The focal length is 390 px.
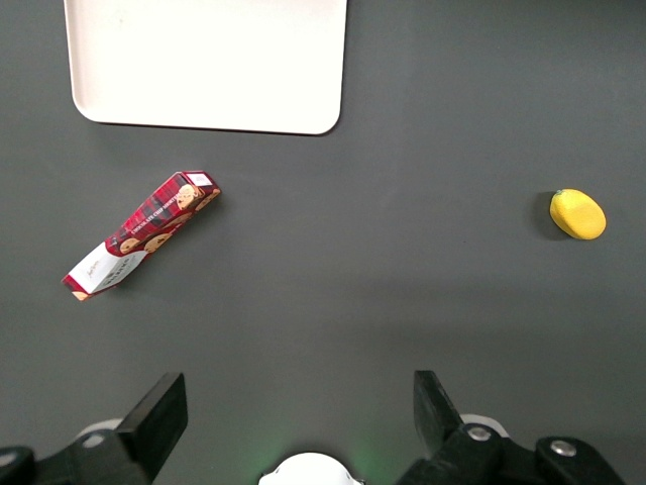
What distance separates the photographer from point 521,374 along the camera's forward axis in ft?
2.08

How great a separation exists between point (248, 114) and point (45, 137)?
30.1 centimetres

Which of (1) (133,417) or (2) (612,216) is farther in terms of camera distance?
(2) (612,216)

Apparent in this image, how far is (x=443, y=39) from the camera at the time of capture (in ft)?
1.74

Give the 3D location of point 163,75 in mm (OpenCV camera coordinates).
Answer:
(-228, -241, 544)

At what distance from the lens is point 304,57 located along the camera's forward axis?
535mm

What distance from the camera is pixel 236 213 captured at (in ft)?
1.94

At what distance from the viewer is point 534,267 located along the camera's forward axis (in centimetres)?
59.6

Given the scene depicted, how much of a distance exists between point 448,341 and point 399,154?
0.30m

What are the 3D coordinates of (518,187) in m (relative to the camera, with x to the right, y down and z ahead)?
(0.282, -0.088, 0.571)

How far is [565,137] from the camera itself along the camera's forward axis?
1.823ft

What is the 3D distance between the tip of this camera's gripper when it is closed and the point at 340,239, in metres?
0.44

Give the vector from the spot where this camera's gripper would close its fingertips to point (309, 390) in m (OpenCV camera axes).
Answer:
(-0.015, 0.184, 0.484)

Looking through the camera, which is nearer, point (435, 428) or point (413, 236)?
point (435, 428)

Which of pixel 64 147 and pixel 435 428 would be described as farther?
pixel 64 147

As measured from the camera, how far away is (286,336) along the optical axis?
63.1cm

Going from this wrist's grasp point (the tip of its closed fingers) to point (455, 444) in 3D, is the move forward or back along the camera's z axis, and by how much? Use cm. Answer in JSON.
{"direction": "back", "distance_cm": 6.3}

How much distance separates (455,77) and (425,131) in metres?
0.08

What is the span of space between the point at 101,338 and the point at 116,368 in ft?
0.18

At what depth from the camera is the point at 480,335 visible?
621 millimetres

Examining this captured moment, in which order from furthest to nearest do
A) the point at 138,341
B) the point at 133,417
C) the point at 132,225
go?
1. the point at 138,341
2. the point at 132,225
3. the point at 133,417

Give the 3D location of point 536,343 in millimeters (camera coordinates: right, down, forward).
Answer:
(337, 152, 622)

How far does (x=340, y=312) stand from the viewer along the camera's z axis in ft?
2.03

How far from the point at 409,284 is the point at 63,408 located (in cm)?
62.0

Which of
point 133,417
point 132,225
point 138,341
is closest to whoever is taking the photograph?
point 133,417

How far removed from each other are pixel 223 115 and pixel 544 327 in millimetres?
587

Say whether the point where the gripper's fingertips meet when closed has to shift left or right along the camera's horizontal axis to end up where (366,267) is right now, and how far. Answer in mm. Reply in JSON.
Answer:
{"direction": "right", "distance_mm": 75}
